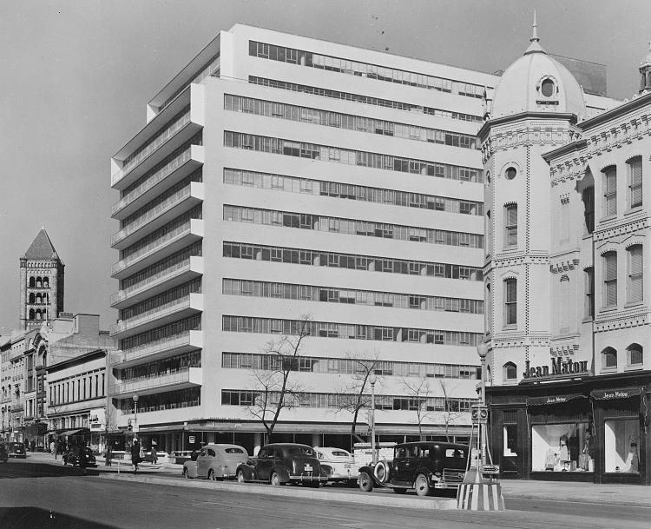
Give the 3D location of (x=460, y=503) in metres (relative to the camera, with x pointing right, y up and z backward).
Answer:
(3.56, -6.30, -25.81)

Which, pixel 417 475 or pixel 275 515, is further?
pixel 417 475

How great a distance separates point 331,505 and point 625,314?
1970cm

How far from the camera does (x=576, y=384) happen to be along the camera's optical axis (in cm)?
4256

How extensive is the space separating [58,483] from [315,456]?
1013cm

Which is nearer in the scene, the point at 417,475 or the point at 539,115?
the point at 417,475

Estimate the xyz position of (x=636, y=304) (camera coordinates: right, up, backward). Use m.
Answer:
(12.89, -1.65, -40.53)

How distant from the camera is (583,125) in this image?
44219 mm

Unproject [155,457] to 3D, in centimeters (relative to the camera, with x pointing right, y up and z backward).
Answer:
(-1273, -1446, -7344)

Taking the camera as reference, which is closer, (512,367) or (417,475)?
(417,475)

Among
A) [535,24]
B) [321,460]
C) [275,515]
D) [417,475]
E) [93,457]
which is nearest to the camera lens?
[275,515]

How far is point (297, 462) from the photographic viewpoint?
37.2m

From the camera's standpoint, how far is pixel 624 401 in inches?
1580

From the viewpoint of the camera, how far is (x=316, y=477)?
37219 mm

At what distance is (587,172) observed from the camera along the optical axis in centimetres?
4469

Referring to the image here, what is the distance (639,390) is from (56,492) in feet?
74.4

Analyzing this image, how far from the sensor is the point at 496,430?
1848 inches

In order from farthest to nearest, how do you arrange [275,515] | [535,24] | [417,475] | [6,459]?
[6,459] > [535,24] > [417,475] > [275,515]

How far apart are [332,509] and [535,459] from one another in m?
22.1

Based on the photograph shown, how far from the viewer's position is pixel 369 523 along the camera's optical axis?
20.6 meters

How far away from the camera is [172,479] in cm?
4094

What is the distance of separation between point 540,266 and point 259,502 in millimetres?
24034

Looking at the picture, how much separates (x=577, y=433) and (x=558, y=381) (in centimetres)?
240
